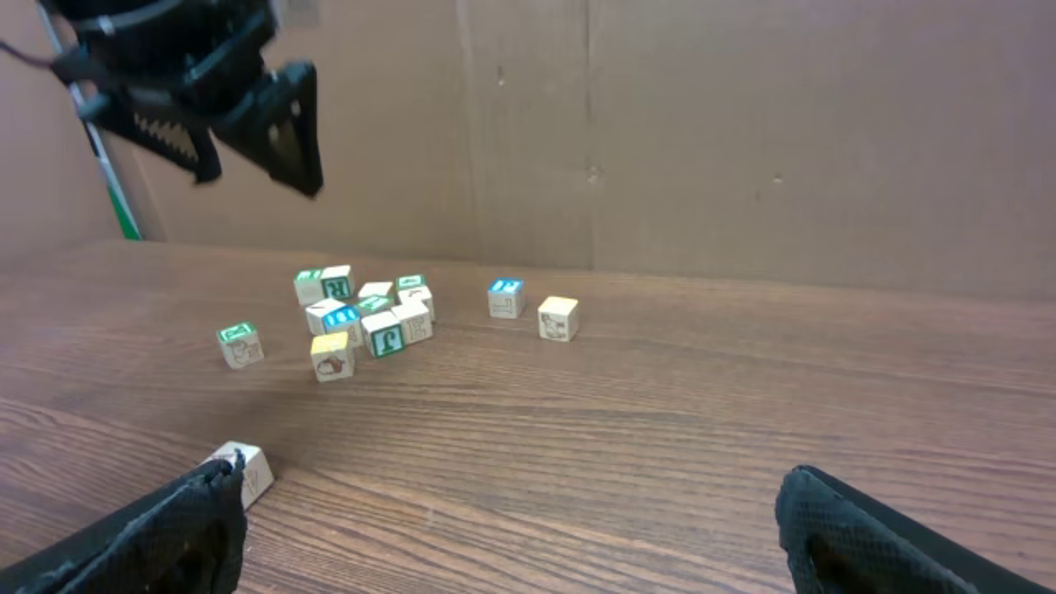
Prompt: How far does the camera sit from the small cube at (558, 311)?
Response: 49.2cm

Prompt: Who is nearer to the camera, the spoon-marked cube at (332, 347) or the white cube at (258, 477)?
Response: the white cube

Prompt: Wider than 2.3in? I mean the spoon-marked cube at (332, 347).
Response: no

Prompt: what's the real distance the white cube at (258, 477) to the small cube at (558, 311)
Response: 27.2cm

